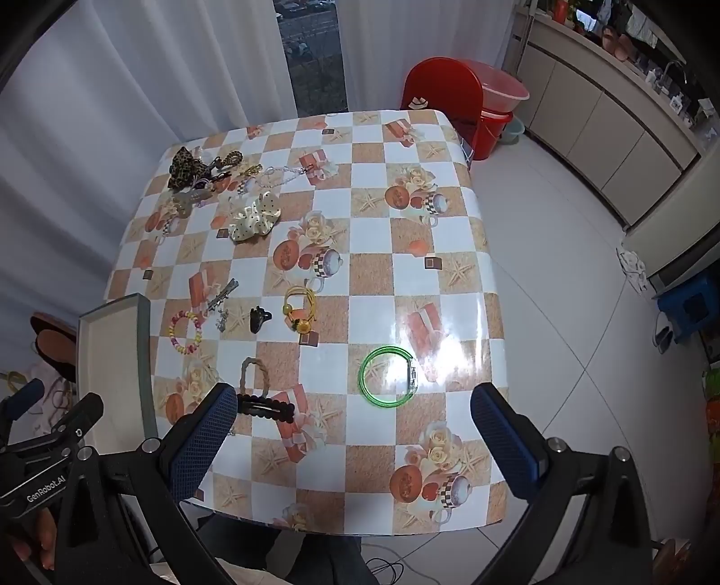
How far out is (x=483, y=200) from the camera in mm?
1115

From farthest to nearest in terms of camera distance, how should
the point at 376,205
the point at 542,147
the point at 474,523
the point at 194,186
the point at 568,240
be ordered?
the point at 542,147, the point at 568,240, the point at 194,186, the point at 376,205, the point at 474,523

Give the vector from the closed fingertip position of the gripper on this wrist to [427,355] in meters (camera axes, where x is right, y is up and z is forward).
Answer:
(0.096, -0.026, 0.220)

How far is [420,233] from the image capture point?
1.340 feet

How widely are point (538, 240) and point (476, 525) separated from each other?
1188 mm

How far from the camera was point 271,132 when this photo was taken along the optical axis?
20.87 inches

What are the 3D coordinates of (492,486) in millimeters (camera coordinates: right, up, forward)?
(184, -236, 273)

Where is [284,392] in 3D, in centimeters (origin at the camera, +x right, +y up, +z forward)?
(-9.0, -11.3, 34.7)

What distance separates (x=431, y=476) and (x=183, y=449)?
323 mm

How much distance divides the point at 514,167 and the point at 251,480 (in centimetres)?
166.9

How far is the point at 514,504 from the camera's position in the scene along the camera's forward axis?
67.5 centimetres

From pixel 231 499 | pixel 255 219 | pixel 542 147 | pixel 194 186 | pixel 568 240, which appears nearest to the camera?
pixel 231 499

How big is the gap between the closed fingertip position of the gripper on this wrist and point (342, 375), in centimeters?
22.8

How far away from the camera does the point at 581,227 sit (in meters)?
1.03

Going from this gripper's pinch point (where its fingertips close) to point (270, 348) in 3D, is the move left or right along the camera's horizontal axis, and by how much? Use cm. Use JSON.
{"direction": "left", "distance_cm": 11.4}

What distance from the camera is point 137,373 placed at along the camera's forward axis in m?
0.33

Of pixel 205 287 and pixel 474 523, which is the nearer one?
pixel 474 523

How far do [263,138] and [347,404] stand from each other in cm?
57.5

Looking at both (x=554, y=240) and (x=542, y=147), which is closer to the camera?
(x=554, y=240)

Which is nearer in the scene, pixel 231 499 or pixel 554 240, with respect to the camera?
pixel 231 499

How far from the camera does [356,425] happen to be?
32.8cm

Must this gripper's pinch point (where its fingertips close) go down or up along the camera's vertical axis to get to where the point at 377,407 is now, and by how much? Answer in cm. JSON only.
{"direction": "down", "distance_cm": 9.0}

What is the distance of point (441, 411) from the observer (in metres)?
0.32

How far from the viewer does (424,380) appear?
33.9 cm

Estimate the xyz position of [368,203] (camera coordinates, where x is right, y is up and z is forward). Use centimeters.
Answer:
(2.5, 17.1, 43.5)

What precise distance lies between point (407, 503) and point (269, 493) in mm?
182

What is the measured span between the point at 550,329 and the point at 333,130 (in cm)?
102.8
